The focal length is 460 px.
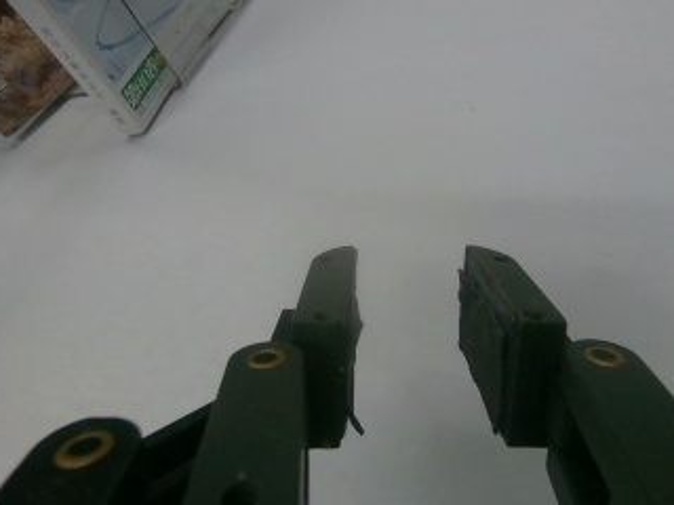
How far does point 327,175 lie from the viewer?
0.21 meters

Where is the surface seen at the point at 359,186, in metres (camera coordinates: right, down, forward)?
(0.010, -0.029, 0.203)

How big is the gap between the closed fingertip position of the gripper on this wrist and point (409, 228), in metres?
0.07

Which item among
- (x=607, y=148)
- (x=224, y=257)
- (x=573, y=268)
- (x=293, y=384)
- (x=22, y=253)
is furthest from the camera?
(x=22, y=253)

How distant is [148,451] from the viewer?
63 millimetres

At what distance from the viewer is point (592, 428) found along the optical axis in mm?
57

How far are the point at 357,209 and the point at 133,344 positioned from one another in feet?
0.36

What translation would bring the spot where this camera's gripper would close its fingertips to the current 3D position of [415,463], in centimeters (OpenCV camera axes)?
(0.6, 5.3, 1.9)

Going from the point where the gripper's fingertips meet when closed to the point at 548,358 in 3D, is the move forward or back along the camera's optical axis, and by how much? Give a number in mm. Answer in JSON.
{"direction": "back", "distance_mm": 40}

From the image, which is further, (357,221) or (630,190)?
(357,221)

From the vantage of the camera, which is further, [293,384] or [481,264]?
[481,264]

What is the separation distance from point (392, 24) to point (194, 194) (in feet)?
0.51

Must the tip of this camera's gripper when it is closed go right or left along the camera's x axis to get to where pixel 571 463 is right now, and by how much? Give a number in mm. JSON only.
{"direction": "right", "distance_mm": 19}

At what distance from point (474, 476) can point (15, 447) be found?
0.575 feet

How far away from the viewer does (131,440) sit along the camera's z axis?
0.06 metres

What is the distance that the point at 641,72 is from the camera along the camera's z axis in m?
0.18

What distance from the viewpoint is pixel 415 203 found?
0.19 metres

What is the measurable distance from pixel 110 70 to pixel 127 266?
0.397 ft

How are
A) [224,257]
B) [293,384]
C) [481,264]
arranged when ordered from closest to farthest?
1. [293,384]
2. [481,264]
3. [224,257]

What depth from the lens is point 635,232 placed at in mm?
147

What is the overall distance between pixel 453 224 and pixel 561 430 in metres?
0.11

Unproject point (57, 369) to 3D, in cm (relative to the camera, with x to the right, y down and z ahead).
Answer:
(-11.9, 5.0, 20.2)

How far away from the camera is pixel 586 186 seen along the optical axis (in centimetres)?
16.3

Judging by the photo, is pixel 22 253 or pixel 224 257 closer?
pixel 224 257

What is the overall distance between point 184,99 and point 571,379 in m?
0.30

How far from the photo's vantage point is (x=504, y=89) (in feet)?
0.68

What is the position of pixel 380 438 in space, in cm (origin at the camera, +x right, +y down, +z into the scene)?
(1.3, 5.7, 13.8)
